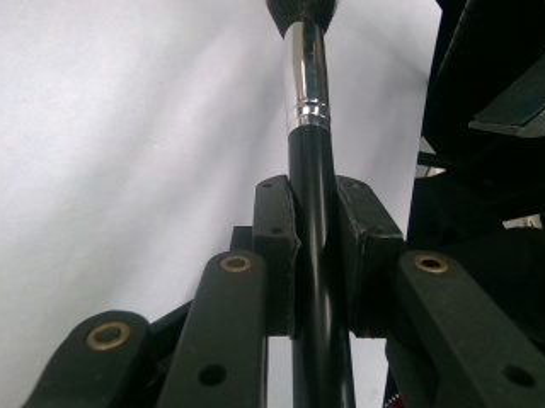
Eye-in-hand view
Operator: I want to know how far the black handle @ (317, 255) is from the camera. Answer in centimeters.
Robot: About 8.3 cm from the camera.
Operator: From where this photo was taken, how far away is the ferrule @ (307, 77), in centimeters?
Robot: It's 9.9 cm away.
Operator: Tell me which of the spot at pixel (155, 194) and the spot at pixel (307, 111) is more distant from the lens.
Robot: I'd go with the spot at pixel (155, 194).
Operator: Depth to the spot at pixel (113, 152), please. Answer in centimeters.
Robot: About 13.1 cm from the camera.
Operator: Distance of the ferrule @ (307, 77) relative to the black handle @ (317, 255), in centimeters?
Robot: Looks like 4.8 cm.
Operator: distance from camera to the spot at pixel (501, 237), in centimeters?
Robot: Somewhere near 24.7 cm.
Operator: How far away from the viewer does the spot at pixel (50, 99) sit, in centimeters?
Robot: Estimated at 12.3 cm.
